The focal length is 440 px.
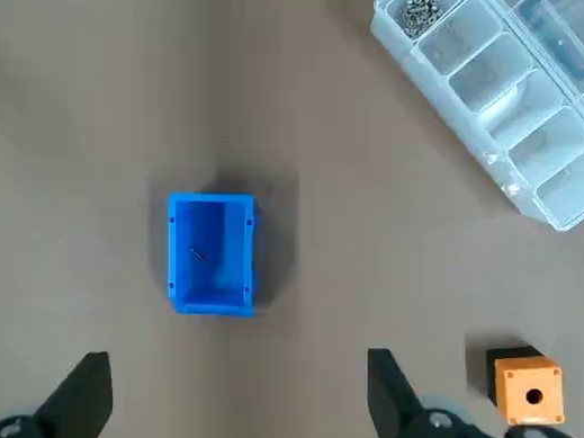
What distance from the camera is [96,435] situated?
12.4 centimetres

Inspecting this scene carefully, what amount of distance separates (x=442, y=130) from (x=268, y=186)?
256 mm

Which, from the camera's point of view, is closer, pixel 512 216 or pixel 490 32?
pixel 490 32

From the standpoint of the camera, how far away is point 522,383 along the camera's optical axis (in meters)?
0.59

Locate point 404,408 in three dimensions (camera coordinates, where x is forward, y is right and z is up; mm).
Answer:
(108, 27, -46)

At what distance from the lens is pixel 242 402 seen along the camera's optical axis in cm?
67.5

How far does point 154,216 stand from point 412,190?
377 mm

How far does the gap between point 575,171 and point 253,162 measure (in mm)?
424

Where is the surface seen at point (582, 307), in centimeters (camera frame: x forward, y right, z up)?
(63.7, 40.6, -12.4)

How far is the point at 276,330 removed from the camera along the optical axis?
65.9cm

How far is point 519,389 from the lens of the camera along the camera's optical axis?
0.59 meters

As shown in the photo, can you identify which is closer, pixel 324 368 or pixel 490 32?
pixel 490 32

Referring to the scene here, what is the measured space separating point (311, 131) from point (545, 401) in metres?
0.47

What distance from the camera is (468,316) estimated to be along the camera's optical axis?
645 mm

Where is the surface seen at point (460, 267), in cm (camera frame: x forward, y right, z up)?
(63.7, 23.9, -6.8)

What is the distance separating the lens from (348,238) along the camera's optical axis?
63.7 centimetres

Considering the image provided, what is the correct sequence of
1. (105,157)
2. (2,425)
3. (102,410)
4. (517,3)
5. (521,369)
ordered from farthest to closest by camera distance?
(105,157) > (521,369) > (517,3) > (102,410) > (2,425)

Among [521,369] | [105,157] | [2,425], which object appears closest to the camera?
[2,425]

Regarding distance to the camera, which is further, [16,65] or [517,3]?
[16,65]

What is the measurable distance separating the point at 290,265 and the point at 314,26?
34.1cm

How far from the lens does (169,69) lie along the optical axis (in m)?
0.61

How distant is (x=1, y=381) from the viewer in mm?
686

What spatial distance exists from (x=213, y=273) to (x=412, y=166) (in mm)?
327
